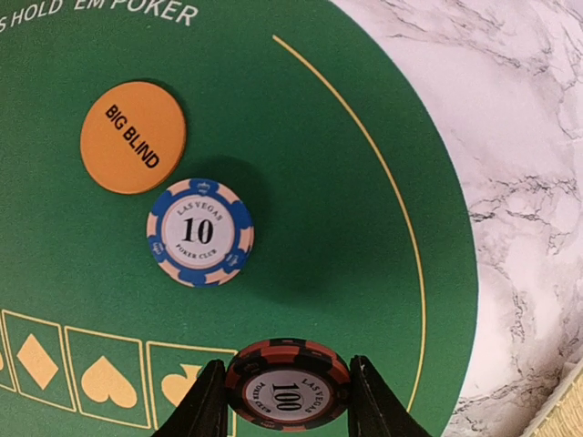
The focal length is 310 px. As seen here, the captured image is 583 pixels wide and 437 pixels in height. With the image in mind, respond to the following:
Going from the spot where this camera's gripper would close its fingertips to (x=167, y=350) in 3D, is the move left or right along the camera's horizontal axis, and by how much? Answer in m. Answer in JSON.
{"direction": "left", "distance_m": 0.055}

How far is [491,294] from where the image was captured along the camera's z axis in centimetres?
14.9

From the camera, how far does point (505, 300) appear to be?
15.1cm

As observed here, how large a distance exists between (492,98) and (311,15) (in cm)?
11.0

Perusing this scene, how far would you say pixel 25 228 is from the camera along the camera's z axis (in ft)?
0.385

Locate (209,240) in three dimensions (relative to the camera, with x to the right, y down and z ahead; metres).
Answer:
(-0.028, 0.009, 0.115)

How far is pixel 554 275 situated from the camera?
0.157m

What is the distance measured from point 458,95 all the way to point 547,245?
4.54 inches

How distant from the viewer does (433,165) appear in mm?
138

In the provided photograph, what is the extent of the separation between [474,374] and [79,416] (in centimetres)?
23.3

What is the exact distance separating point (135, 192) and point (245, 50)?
7.8 cm

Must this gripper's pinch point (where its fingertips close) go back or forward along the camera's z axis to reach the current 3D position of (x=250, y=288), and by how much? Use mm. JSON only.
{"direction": "forward", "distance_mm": 37}

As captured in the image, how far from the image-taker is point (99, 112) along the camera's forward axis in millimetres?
117

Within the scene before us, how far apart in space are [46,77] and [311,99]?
132 millimetres

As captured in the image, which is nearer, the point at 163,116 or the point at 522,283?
the point at 163,116

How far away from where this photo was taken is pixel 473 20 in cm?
14.0

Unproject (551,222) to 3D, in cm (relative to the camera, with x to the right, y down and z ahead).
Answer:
(17.5, 0.4, 15.4)

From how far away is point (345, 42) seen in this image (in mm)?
130

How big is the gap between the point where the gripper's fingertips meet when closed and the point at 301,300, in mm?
43

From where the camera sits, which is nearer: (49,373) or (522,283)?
(49,373)

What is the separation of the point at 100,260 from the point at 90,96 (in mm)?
75

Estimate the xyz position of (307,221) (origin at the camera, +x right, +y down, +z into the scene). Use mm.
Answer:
(10, 2, 132)

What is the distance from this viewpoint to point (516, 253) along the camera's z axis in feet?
0.494

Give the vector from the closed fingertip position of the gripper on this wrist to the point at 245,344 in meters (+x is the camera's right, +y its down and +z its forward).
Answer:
(-0.018, 0.006, 0.039)
